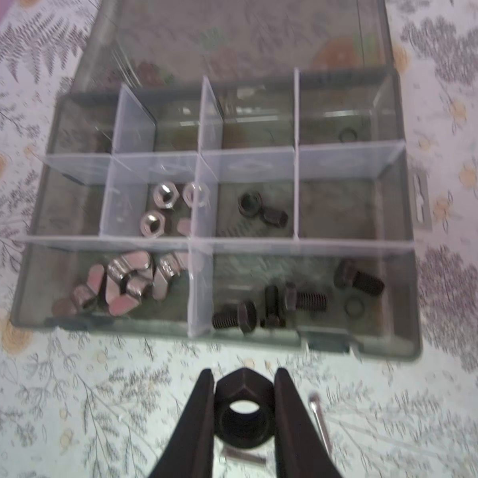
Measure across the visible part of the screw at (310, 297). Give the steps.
Actual span ~ 3.4 cm
Opposite edges: (283, 297), (326, 297)
Apparent span = 326 - 283 = 43 px
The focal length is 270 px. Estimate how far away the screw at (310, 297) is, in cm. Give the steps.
Distance = focal length * actual span / apparent span = 270 * 3.4 / 43 = 21.3 cm
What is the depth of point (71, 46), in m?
0.338
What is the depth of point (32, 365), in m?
0.254
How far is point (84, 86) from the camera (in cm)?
31.5
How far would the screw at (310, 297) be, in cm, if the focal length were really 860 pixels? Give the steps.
Distance = focal length * actual span / apparent span = 860 * 3.4 / 43 = 68.0 cm
